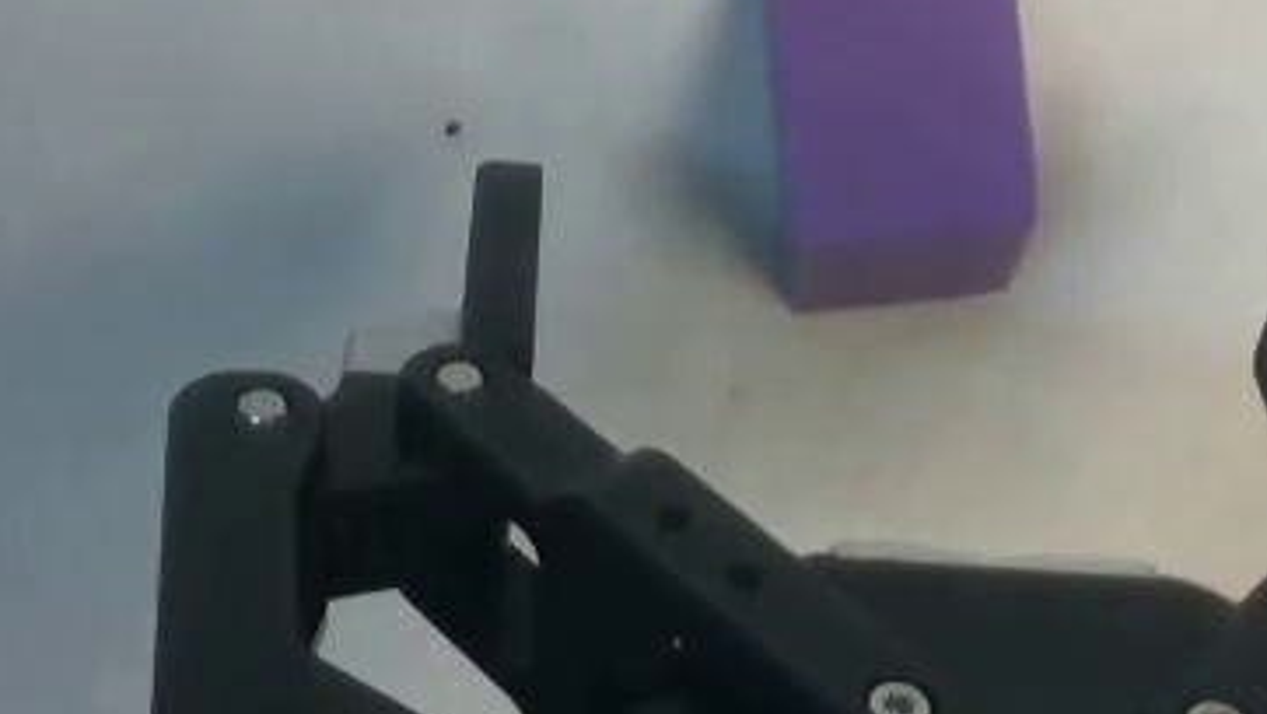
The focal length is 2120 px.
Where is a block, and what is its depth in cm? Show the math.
Location: (894, 89)
Opposite edges: (775, 97), (1027, 77)
Size in pixels = sqrt((1027 - 775)^2 + (97 - 77)^2) = 253 px
Actual size ≈ 2.9 cm
Depth = focal length * actual size / size in pixels = 2120 * 2.9 / 253 = 24.3 cm
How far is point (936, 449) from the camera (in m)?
0.308
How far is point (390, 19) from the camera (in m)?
0.265
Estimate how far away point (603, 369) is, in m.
0.299
